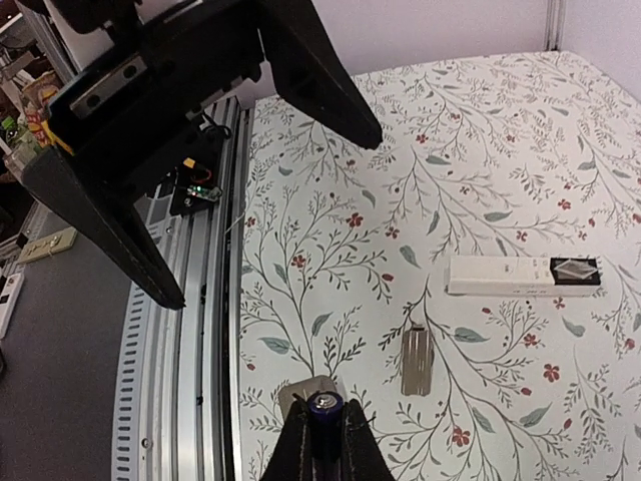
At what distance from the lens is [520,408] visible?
22.2 cm

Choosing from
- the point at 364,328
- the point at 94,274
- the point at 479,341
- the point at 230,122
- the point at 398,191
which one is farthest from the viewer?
the point at 230,122

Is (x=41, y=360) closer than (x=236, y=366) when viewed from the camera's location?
No

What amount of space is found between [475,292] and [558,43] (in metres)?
0.695

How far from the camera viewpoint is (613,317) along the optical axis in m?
0.237

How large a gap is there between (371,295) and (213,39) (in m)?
0.257

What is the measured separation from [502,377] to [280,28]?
0.945ft

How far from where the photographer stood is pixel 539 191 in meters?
0.343

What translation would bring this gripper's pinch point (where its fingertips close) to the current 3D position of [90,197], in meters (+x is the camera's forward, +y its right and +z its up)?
(0.001, -0.077, 0.066)

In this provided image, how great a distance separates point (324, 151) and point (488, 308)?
0.979 feet

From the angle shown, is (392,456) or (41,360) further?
(41,360)

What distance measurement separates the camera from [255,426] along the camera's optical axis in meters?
0.264

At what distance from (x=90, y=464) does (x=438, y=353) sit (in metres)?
0.380

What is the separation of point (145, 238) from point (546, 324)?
0.313m

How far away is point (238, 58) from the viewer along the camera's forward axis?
14.4 centimetres

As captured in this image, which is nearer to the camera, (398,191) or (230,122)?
(398,191)

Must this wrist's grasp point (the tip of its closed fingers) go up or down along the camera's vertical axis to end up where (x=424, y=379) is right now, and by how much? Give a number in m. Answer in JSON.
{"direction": "down", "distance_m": 0.063}

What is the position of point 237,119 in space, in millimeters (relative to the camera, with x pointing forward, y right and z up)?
(591, -154, 217)

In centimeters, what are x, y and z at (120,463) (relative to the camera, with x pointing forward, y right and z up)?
(25.3, -20.4, -22.9)

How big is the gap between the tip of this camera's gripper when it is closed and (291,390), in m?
0.191

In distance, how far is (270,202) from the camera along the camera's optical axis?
0.426m

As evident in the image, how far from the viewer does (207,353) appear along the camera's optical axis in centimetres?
31.8

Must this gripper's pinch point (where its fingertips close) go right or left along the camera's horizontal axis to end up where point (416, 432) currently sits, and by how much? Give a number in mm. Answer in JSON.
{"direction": "right", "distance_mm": 73}

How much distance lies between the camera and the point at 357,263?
0.344 metres

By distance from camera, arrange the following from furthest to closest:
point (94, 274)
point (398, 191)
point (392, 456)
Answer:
point (94, 274), point (398, 191), point (392, 456)

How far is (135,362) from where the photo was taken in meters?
0.324

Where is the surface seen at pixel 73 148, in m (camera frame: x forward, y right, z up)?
(0.117, -0.107, 0.038)
